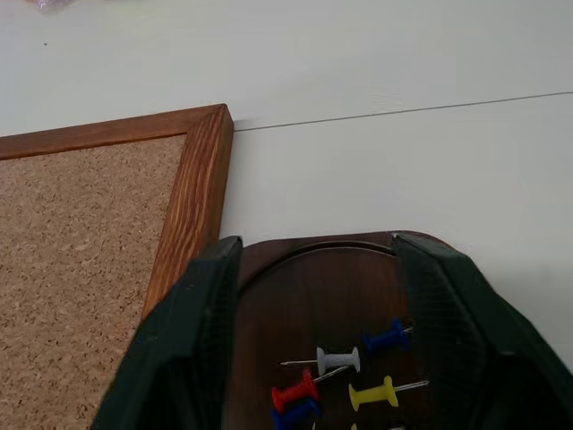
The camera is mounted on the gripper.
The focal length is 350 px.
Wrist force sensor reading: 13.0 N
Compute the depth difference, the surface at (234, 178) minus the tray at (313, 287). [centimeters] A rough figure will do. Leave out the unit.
4
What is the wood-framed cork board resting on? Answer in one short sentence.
The cork board is resting on the table.
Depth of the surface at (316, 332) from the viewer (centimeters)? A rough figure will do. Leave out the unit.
12
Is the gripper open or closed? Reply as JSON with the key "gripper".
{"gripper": "open"}
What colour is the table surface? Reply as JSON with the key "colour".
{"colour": "white"}
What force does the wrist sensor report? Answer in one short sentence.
The wrist sensor reports a force of 13.0 N.
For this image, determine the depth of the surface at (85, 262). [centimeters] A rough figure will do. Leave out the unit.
15
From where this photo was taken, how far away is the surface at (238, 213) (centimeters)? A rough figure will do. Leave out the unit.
15
